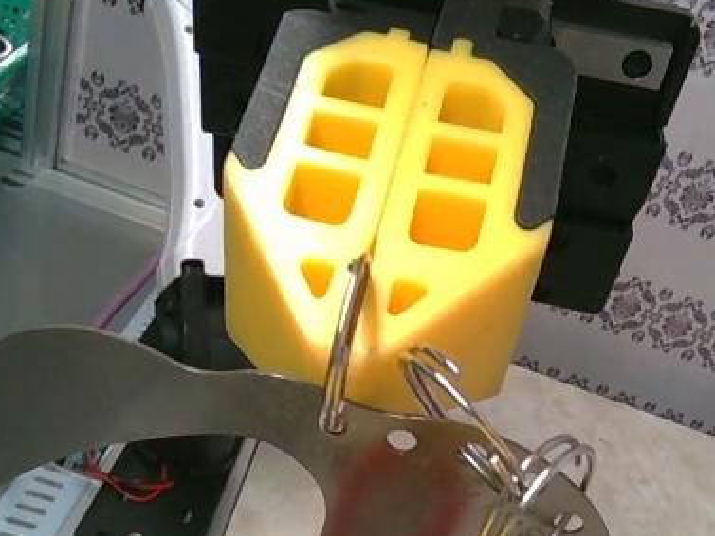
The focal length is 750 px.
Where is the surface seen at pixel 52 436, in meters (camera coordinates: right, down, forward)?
(-0.044, 0.025, 0.108)

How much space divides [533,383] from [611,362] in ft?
0.417

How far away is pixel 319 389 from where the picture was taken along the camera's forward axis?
99mm

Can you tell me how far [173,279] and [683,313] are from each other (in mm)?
555

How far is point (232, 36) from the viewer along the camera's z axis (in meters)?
0.158

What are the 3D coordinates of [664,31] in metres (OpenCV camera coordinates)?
(0.062, -0.048, 0.151)

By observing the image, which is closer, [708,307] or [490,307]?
[490,307]

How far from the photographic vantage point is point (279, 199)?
111 mm

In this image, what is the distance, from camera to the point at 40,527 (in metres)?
0.423

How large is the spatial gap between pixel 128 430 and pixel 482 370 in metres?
0.054

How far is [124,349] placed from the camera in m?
0.101

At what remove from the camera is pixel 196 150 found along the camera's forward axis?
442 millimetres

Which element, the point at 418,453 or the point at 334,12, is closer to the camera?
the point at 418,453

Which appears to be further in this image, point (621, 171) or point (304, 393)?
point (621, 171)

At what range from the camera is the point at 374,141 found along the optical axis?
4.64 inches

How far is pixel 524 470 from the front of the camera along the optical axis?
10.0 cm

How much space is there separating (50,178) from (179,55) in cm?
33.4

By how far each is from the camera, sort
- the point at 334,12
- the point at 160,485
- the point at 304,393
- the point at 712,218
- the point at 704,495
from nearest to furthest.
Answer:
the point at 304,393 → the point at 334,12 → the point at 160,485 → the point at 704,495 → the point at 712,218

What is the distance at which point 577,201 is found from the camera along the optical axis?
164 mm

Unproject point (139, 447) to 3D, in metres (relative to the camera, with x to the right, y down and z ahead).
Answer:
(-0.137, 0.114, 0.467)

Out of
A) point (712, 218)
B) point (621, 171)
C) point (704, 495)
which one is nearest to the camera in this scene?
point (621, 171)

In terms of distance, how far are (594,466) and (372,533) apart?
1.909 feet

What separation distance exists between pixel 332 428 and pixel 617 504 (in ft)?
1.889
